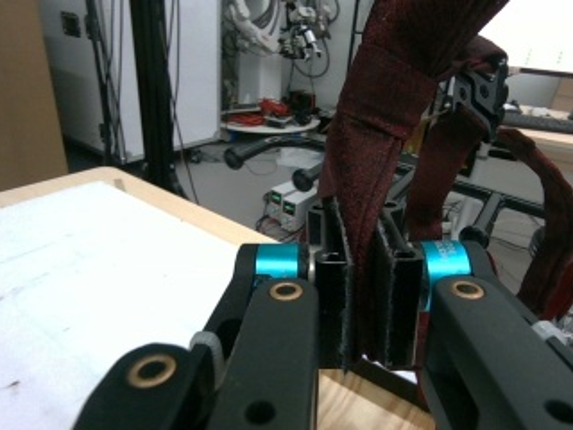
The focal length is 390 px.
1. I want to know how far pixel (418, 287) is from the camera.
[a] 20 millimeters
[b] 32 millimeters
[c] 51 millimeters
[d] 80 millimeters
d
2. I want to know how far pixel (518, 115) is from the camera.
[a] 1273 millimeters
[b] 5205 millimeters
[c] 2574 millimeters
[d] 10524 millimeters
a
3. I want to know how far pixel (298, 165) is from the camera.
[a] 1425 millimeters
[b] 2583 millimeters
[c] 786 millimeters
b
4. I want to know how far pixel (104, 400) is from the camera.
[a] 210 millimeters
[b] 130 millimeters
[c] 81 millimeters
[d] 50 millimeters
d
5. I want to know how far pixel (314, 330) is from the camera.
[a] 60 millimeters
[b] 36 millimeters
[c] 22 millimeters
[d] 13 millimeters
a
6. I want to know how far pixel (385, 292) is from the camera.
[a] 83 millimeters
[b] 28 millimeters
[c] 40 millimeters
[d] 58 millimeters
a
